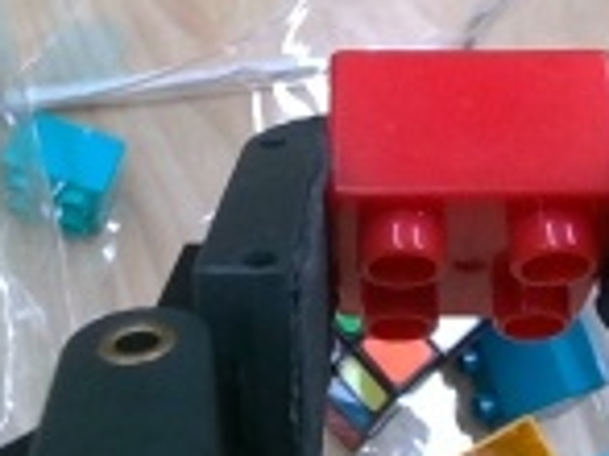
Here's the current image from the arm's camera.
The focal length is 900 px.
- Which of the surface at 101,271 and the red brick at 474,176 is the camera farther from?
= surface at 101,271
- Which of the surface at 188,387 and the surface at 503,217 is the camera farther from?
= surface at 503,217
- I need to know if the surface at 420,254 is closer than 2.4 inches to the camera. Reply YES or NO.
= NO.
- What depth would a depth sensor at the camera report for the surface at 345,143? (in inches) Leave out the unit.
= 3.6
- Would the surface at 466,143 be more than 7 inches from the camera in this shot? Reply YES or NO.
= NO.
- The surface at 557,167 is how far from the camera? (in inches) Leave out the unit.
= 3.5
